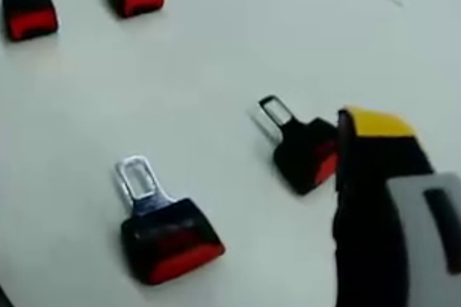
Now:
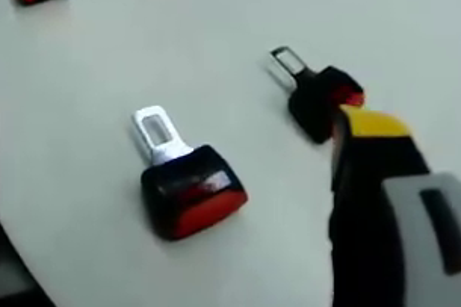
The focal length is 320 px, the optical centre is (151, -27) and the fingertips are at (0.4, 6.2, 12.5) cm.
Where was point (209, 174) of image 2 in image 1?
[187, 227]
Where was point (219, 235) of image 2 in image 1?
[196, 282]
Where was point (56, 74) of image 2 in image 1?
[43, 116]
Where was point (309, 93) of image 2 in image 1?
[294, 146]
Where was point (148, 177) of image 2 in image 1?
[128, 227]
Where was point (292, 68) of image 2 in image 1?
[279, 119]
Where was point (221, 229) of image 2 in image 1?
[198, 276]
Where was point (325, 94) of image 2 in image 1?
[312, 147]
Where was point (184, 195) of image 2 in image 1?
[163, 244]
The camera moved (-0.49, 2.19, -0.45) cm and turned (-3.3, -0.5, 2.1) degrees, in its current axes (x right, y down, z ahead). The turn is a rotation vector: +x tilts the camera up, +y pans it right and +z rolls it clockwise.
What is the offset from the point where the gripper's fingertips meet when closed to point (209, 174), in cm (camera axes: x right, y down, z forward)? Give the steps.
Match in image 1: (187, 227)
Lens distortion: too large to triangulate
Estimated depth ~ 14.6 cm
Right of the camera ~ 3.1 cm
Down from the camera ~ 10.9 cm
From the fingertips = (right, down, depth) - fingertips = (3.1, 10.9, 14.6) - (0.4, 6.2, 12.5) = (2.7, 4.7, 2.1) cm
Between the fingers? no
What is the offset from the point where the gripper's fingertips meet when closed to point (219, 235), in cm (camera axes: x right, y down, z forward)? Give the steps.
Match in image 1: (196, 282)
Lens distortion: too large to triangulate
Estimated depth ~ 13.3 cm
Right of the camera ~ 3.9 cm
Down from the camera ~ 14.9 cm
From the fingertips = (right, down, depth) - fingertips = (3.9, 14.9, 13.3) - (0.4, 6.2, 12.5) = (3.5, 8.7, 0.8) cm
Between the fingers? no
